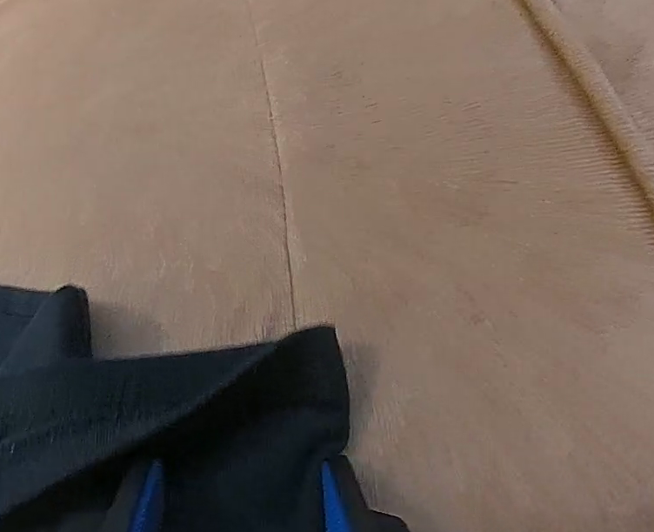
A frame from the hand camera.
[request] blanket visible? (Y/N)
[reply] Y
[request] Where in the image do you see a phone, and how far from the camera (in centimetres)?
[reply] not in this picture
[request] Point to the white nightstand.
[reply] not found
